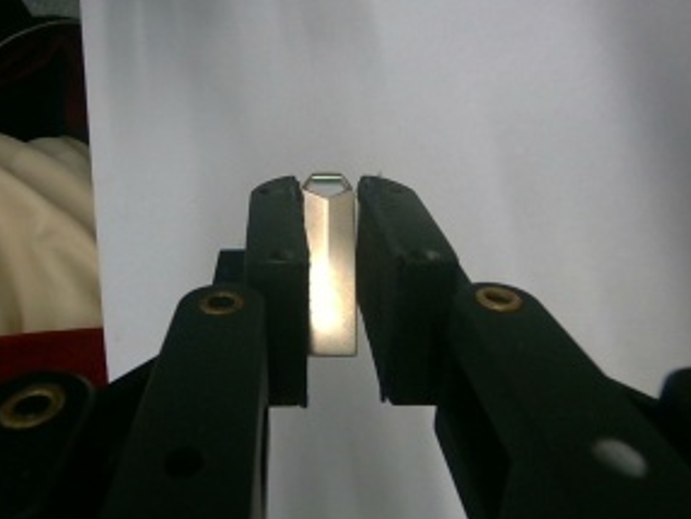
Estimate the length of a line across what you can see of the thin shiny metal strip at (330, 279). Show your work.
True size ≈ 3.4 cm
Opposite edges: (328, 174), (332, 355)
Apparent size = √((332 - 328)² + (355 - 174)²) = 181 px
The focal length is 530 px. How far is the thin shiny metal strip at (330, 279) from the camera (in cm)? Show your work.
Depth = focal length · true size / apparent size = 530 · 3.4 / 181 = 10.0 cm
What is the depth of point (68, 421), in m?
0.06
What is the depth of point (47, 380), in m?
0.06
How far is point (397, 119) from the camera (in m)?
0.21
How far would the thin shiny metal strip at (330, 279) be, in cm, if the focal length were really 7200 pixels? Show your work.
Depth = focal length · true size / apparent size = 7200 · 3.4 / 181 = 135.2 cm
